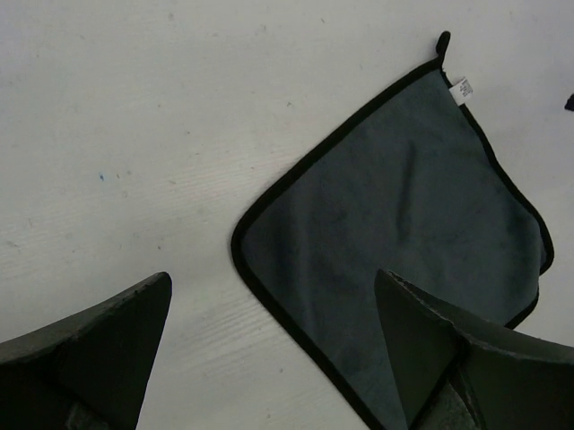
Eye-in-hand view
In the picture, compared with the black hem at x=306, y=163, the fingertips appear lower.
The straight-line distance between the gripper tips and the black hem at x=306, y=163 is 170 millimeters.
